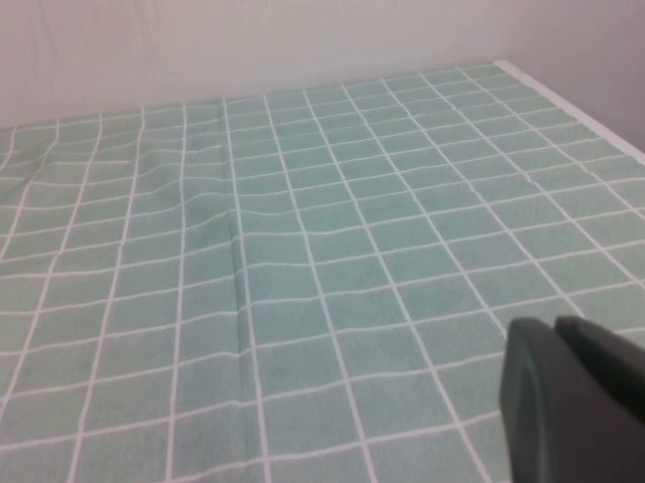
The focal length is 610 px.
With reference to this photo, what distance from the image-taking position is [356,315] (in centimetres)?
37.0

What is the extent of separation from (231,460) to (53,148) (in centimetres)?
47.0

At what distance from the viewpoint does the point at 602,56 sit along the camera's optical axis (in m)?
0.756

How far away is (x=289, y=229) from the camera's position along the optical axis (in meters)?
0.460

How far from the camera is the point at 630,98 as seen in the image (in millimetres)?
791

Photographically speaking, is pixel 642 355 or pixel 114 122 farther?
pixel 114 122

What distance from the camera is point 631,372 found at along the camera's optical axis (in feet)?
0.271

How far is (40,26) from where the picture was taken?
644 millimetres

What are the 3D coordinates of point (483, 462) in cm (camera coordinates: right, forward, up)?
(7.6, 27.7, -9.7)

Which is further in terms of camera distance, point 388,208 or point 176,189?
point 176,189

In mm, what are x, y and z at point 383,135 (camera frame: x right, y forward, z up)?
(67, 592, 110)

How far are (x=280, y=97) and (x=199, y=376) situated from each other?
444mm

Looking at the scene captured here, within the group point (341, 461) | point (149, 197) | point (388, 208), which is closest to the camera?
point (341, 461)

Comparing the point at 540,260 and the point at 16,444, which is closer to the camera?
the point at 16,444

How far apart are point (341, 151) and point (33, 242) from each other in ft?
0.902

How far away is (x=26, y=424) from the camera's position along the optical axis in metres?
0.325

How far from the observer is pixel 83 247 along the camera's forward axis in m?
0.473

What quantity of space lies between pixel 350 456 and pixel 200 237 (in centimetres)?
23.1

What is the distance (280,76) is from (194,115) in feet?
0.370

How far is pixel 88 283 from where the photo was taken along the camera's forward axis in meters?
0.431

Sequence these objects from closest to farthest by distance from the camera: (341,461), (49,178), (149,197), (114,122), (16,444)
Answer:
(341,461)
(16,444)
(149,197)
(49,178)
(114,122)

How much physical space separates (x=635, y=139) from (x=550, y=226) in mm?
505

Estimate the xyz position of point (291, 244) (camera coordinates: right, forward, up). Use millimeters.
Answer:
(-16, 442, 3)
